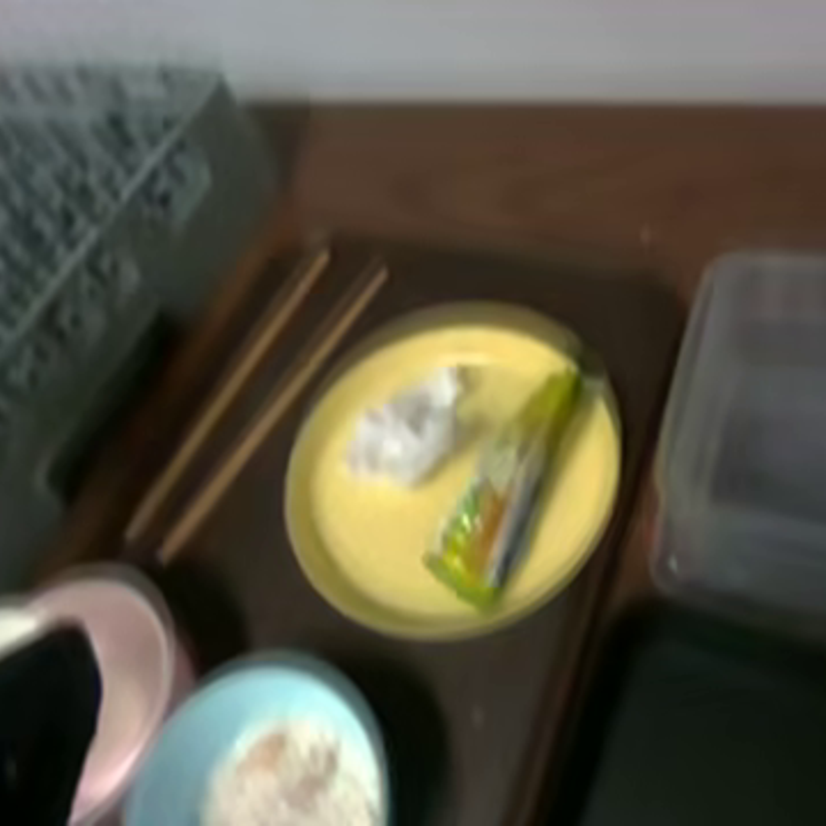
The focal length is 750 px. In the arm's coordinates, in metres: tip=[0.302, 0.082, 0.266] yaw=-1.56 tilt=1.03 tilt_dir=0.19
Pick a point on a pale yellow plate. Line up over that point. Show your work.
Pale yellow plate: pixel (361, 524)
Spot straight below the gripper: below the image
Error right in the image ≈ -0.130 m
Error up in the image ≈ 0.151 m
Image right, in the arm's axes = (cos(yaw), sin(yaw)) = (cos(-1.56), sin(-1.56)) = (0.011, -1.000)
Image up, in the arm's axes = (-sin(yaw), cos(yaw)) = (1.000, 0.011)
Move = error right × image right + error up × image up = -0.130 × (0.011, -1.000) + 0.151 × (1.000, 0.011) = (0.150, 0.132) m
Target = tip + move = (0.302, 0.082) + (0.150, 0.132) = (0.452, 0.214) m
Distance to move = √(0.150² + 0.132²) = 0.200 m
Already lined up (within 0.02 m)? 0.200 ≥ 0.02, so no
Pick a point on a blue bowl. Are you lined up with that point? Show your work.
Blue bowl: pixel (269, 687)
Spot straight below the gripper: below the image
Error right in the image ≈ -0.156 m
Error up in the image ≈ 0.058 m
Image right, in the arm's axes = (cos(yaw), sin(yaw)) = (cos(-1.56), sin(-1.56)) = (0.011, -1.000)
Image up, in the arm's axes = (-sin(yaw), cos(yaw)) = (1.000, 0.011)
Move = error right × image right + error up × image up = -0.156 × (0.011, -1.000) + 0.058 × (1.000, 0.011) = (0.056, 0.157) m
Target = tip + move = (0.302, 0.082) + (0.056, 0.157) = (0.358, 0.239) m
Distance to move = √(0.056² + 0.157²) = 0.167 m
Lined up (within 0.02 m)? 0.167 ≥ 0.02, so no
